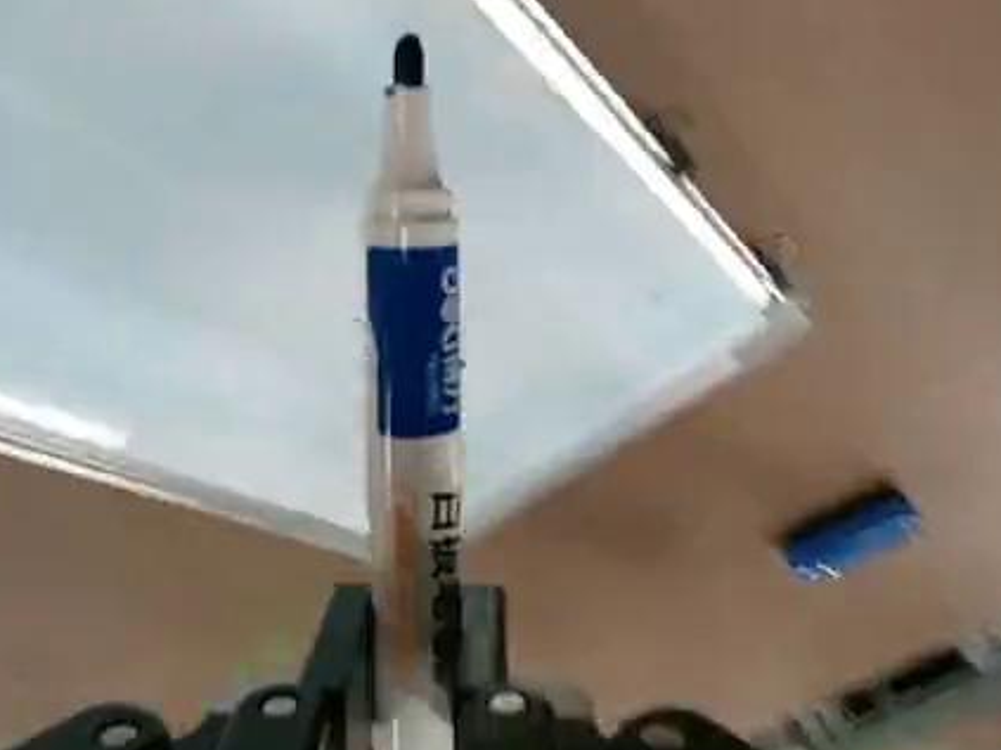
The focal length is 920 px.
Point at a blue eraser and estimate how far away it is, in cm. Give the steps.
Location: (862, 528)
Opposite edges: (789, 566), (909, 504)
Span in the image = sqrt((909 - 789)**2 + (566 - 504)**2) = 135 px
Physical span ~ 10.7 cm
Distance from the camera = focal length * physical span / span in the image = 920 * 10.7 / 135 = 72.9 cm
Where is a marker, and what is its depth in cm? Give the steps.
Location: (410, 214)
Opposite edges: (370, 461), (459, 461)
Span in the image = 459 - 370 = 89 px
Physical span ~ 1.3 cm
Distance from the camera = focal length * physical span / span in the image = 920 * 1.3 / 89 = 13.4 cm
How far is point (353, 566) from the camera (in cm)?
59.4
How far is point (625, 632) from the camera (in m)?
0.832
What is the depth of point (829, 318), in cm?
52.6
